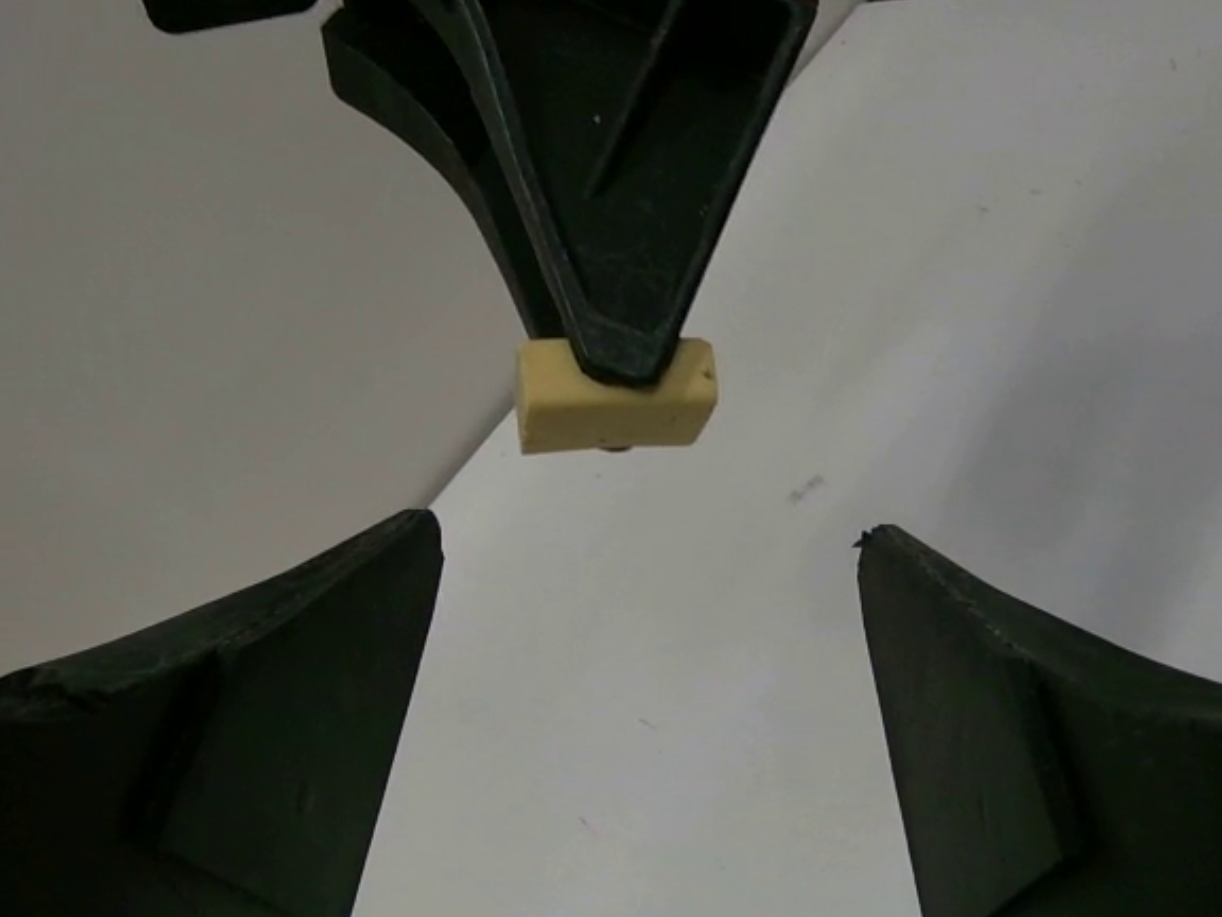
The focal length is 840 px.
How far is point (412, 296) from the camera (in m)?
0.650
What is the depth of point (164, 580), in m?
0.584
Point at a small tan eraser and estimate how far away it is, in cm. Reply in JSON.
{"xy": [567, 412], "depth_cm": 13.5}
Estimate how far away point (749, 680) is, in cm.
47.4
